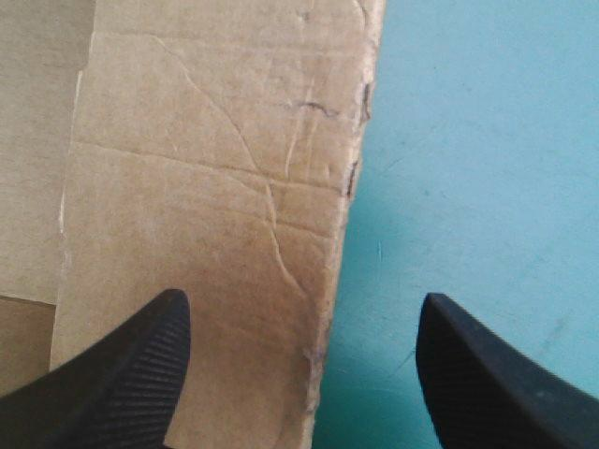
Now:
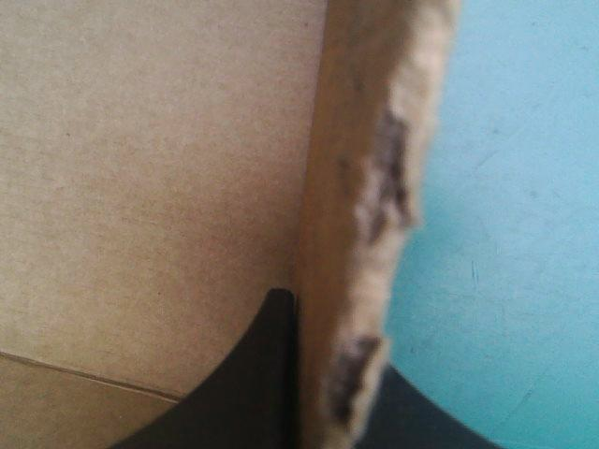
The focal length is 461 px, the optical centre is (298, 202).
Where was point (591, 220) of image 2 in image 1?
[467, 217]
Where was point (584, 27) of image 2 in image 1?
[470, 75]
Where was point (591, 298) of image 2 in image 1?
[464, 278]
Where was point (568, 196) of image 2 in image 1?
[451, 198]
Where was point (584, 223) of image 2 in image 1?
[461, 219]
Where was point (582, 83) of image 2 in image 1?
[466, 115]
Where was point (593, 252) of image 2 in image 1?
[467, 241]
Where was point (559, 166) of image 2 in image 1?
[446, 174]
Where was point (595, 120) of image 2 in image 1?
[474, 143]
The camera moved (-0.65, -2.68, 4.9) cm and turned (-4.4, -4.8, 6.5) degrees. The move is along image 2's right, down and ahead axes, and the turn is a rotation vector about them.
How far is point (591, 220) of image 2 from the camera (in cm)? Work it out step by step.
Match in image 1: (467, 217)
Lens distortion: small
With the camera's turn undone = (467, 217) rotated by (4.4, 4.8, -6.5) degrees = (511, 159)
Disparity in x = 511 - 591 = -80 px
Pixels from centre = 511 - 298 = 213 px
Depth = (focal length * move right - pixels from centre * move ahead) / disparity = (461 * (-0.65) - 213 * 4.9) / (-80) = (-299.65 - 1043.7) / (-80) = -1343.35 / (-80) = 16.8 cm
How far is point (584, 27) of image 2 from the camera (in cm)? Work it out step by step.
Match in image 1: (470, 75)
Lens distortion: small
With the camera's turn undone = (470, 75) rotated by (4.4, 4.8, -6.5) degrees = (502, 8)
Disparity in x = 502 - 584 = -82 px
Pixels from centre = 502 - 298 = 204 px
Depth = (focal length * move right - pixels from centre * move ahead) / disparity = (461 * (-0.65) - 204 * 4.9) / (-82) = (-299.65 - 999.6) / (-82) = -1299.25 / (-82) = 15.8 cm
